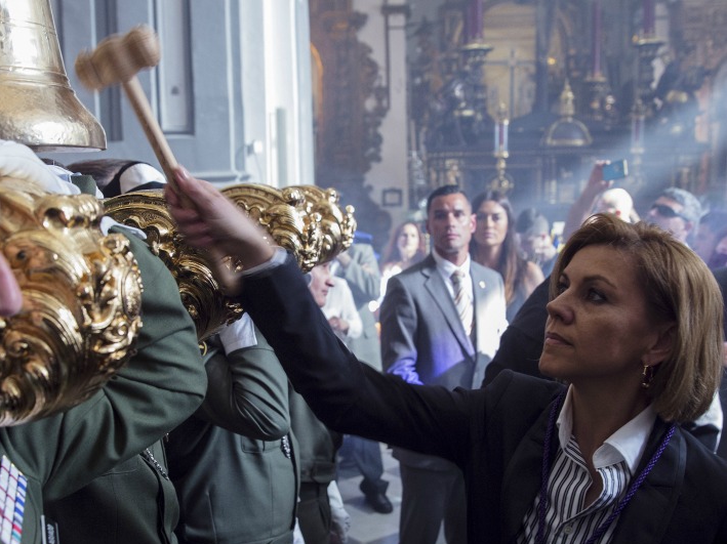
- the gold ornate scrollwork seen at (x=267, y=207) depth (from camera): 203.3 centimetres
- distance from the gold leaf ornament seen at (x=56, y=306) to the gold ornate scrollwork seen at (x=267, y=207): 60.3 centimetres
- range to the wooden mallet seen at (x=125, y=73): 181.0 centimetres
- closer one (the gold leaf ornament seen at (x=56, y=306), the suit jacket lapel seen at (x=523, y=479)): the gold leaf ornament
